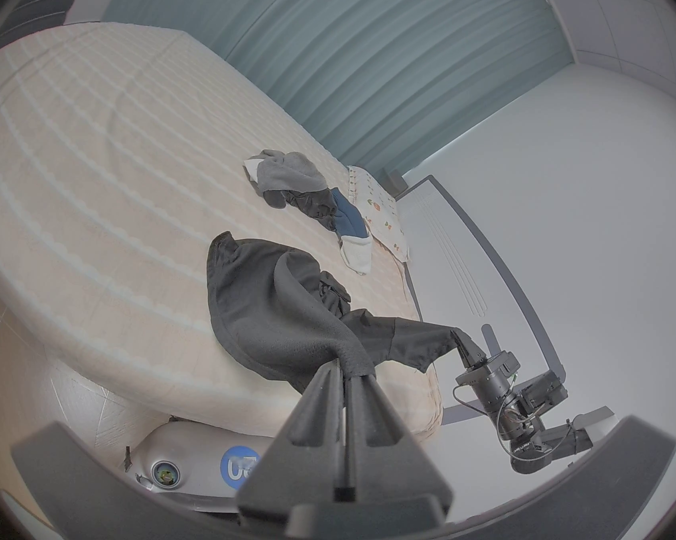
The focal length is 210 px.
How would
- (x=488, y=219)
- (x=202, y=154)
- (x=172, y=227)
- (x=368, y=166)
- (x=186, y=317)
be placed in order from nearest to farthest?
(x=186, y=317), (x=172, y=227), (x=202, y=154), (x=488, y=219), (x=368, y=166)

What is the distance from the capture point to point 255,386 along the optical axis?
0.906ft

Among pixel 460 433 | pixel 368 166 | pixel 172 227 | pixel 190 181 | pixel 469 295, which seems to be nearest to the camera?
pixel 172 227

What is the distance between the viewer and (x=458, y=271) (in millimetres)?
850

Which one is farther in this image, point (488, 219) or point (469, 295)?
point (488, 219)

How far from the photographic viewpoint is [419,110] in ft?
4.171

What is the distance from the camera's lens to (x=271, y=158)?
49.1 cm

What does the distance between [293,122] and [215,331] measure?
4.124ft

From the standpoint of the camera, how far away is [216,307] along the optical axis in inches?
10.95

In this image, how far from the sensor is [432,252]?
101.8cm

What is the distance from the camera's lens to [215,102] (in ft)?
1.738

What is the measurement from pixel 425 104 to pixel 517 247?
4.275ft

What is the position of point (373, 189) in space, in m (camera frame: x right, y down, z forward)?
(0.216, -0.484, 1.182)

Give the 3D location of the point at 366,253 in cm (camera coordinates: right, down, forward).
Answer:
(9.3, -5.5, 66.7)

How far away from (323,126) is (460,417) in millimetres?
1886

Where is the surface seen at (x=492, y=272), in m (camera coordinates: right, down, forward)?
(0.640, 0.015, 0.729)

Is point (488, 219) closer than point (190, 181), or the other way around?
point (190, 181)

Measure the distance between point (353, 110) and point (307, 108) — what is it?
0.345 meters

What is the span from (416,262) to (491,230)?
41.5 cm

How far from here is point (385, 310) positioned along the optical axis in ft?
2.360

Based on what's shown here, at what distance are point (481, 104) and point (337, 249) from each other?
179.1 centimetres

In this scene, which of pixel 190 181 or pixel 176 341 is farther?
pixel 190 181

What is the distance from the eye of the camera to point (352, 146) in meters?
1.522
